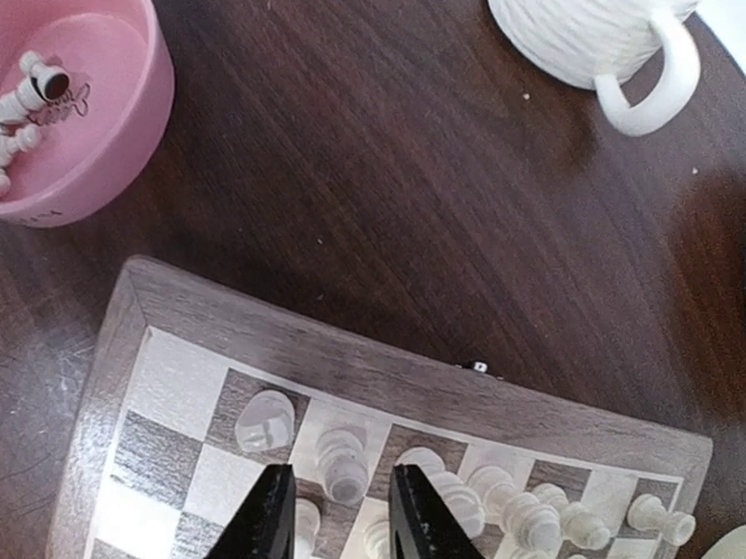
With respect to the gripper, is the cream mug located on the left or on the right?
Right.
Compute the left/right, up/down and forward/back components of the move to the pink cat-ear bowl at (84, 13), in the hand frame.
Head 13.5 cm left, 12.7 cm up and 15.6 cm forward.
Is the arm lined up on the board at (159, 474), give or take 4 cm?
no
With 2 cm more along my pointing direction, would I still be short of the board at (159, 474)?
yes
The cream mug: how far in front of the fingers, along the direction the hand points?
12.1 cm from the fingertips.
